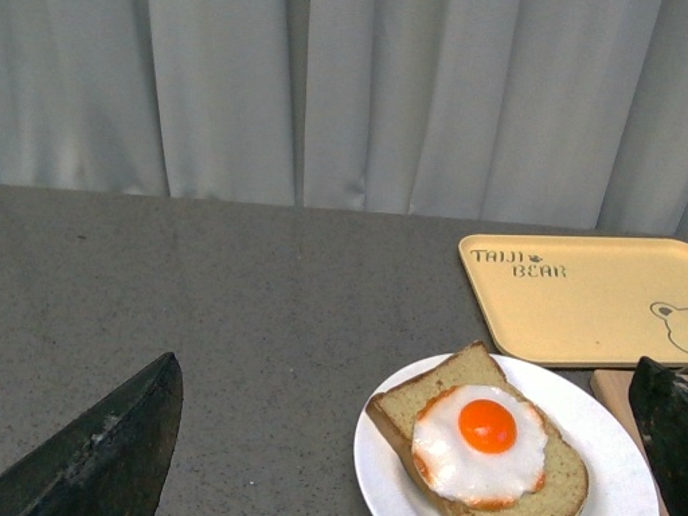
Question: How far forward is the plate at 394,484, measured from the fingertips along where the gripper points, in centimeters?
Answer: 15.7 cm

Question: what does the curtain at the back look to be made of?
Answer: It looks like fabric.

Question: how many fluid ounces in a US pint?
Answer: A US pint is 16 US fluid ounces.

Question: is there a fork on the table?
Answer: No, there's no fork in view.

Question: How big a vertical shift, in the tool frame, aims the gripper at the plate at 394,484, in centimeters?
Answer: 22.8 cm down

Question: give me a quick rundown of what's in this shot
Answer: A white plate with a fried egg on a slice of bread sits on a dark grey table, with a yellow tray marked TAIJI BEAR behind it, a grey curtain at the back and dark gripper fingers at the edges.

